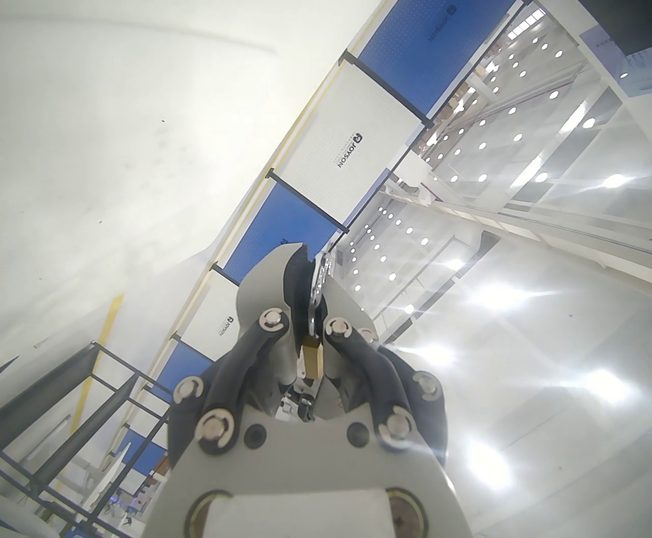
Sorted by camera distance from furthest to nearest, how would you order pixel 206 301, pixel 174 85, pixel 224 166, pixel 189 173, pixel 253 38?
pixel 206 301 → pixel 224 166 → pixel 189 173 → pixel 253 38 → pixel 174 85

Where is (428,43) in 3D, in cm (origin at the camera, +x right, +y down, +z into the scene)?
(110.1, -221.9, 223.6)

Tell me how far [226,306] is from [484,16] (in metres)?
4.563

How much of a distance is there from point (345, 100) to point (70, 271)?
9.902ft

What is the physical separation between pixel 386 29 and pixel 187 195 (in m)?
3.123

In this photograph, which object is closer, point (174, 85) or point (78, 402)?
point (174, 85)

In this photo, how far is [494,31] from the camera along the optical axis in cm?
210.9

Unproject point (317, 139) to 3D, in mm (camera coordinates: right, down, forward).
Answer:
(9, -1481, 2749)

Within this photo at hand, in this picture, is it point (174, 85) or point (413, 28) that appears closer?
point (174, 85)

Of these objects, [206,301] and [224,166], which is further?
[206,301]

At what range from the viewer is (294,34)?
0.827 ft

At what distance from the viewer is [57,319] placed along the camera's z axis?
23.7cm

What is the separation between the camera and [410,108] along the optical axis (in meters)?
2.475

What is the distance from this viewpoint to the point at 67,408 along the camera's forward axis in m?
2.091

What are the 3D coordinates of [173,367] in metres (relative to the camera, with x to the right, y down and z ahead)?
(-2.522, 1.738, 4.220)

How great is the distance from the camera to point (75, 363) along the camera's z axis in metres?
1.597

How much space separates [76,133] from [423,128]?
3055 millimetres

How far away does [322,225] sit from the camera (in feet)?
10.151

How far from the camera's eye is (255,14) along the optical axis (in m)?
0.185

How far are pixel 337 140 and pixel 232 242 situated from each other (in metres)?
1.903

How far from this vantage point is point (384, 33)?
7.466ft

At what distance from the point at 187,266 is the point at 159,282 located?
512mm

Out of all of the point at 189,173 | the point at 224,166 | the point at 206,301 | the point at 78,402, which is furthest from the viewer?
the point at 206,301
